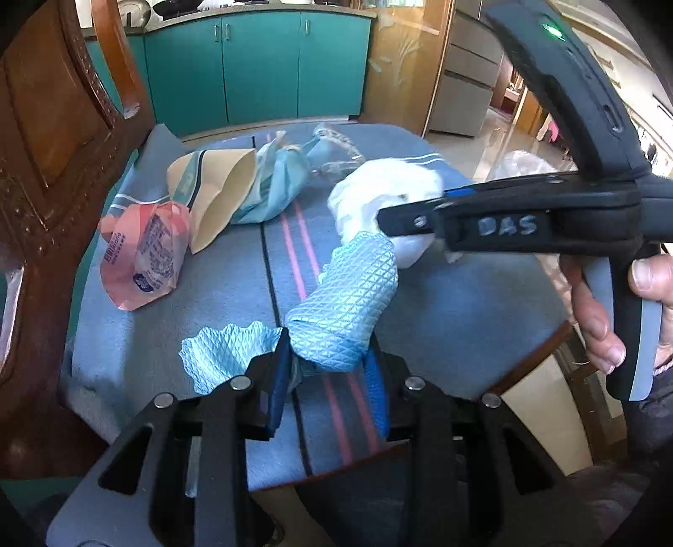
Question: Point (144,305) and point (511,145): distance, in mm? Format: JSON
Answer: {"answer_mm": 3037}

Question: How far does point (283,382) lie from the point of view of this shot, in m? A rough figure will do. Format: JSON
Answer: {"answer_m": 0.09}

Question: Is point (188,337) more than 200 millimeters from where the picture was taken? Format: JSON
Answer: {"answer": false}

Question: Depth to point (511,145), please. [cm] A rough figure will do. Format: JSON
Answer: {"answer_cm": 194}

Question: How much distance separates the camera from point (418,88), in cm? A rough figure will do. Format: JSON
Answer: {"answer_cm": 94}

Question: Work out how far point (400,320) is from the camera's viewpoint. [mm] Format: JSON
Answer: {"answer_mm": 167}

